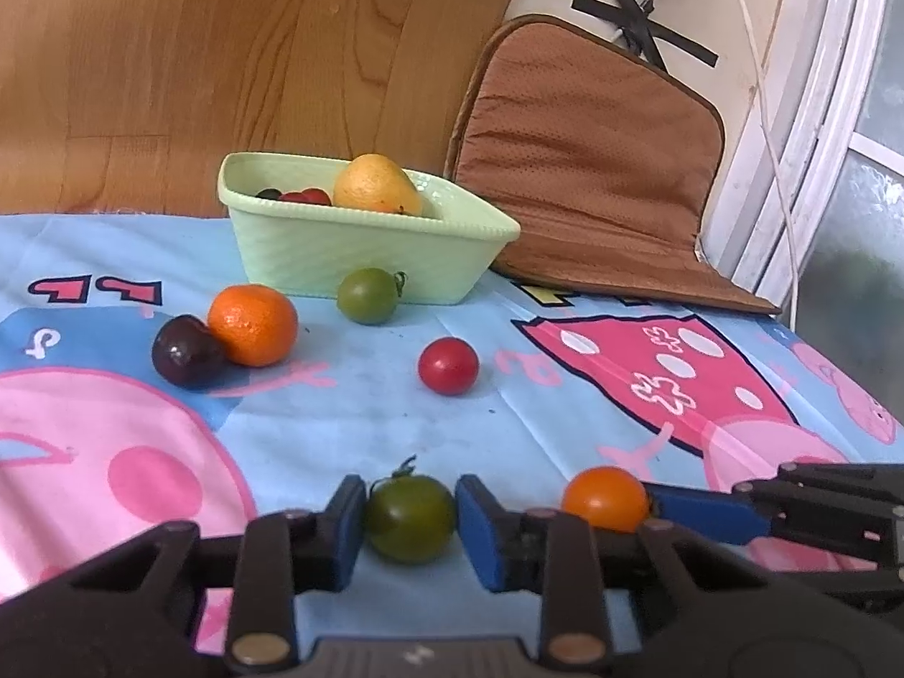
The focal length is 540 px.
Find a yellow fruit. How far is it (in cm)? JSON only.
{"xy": [370, 183], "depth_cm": 34.6}
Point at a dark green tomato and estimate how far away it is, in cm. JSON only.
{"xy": [411, 514], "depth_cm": 14.3}
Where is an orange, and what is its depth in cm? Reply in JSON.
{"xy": [251, 319], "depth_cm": 20.3}
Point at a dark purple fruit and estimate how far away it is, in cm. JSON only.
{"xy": [187, 355], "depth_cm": 18.3}
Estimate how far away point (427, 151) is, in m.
0.461
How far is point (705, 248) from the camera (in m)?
0.656
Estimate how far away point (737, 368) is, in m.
0.335
